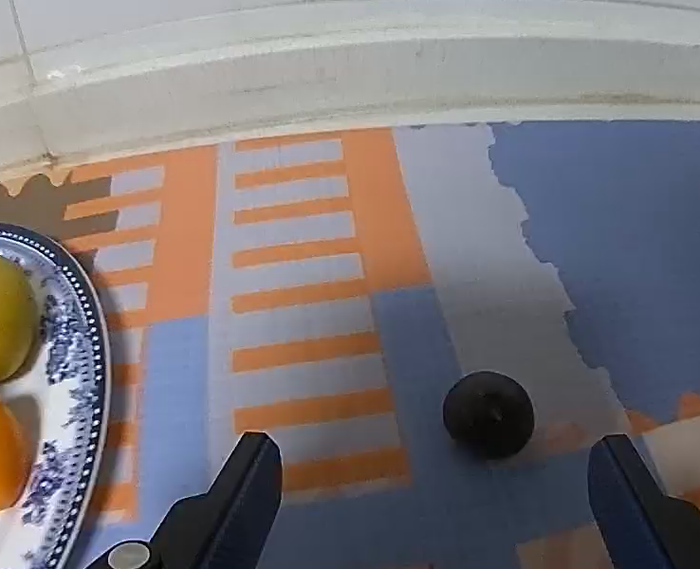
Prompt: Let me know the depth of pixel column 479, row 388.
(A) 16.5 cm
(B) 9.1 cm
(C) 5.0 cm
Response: (A)

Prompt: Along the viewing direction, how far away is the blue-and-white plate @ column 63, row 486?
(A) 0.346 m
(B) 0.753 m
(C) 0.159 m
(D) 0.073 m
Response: (C)

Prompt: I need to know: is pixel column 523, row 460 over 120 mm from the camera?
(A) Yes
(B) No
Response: (A)

